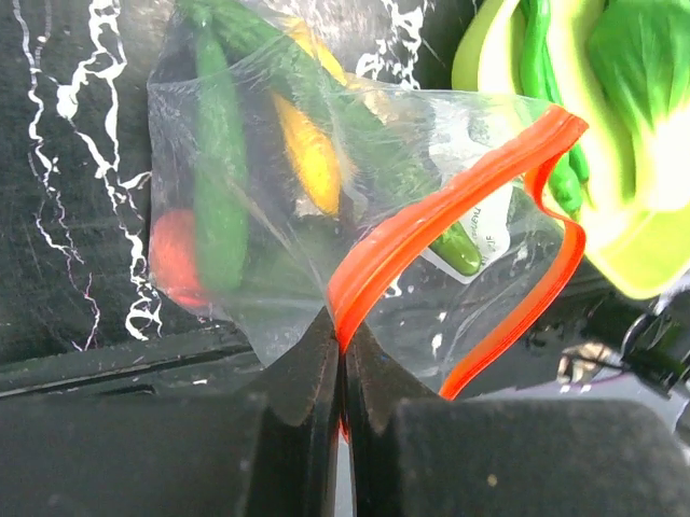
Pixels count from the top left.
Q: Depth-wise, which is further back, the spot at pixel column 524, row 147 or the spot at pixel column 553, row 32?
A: The spot at pixel column 553, row 32.
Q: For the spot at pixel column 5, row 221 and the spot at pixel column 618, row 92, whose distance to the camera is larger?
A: The spot at pixel column 618, row 92.
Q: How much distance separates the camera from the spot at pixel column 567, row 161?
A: About 17.8 inches.
